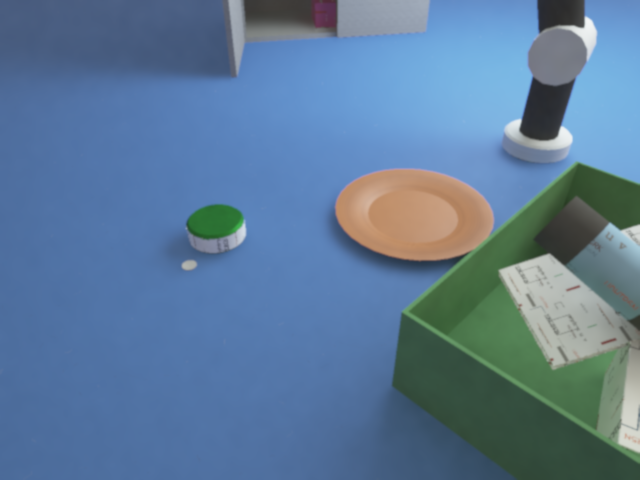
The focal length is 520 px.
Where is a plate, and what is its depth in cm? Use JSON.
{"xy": [414, 214], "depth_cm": 82.6}
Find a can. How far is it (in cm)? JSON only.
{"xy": [216, 228], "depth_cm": 75.0}
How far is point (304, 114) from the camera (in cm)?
112.0
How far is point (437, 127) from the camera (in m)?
1.068
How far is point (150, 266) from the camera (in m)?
0.739
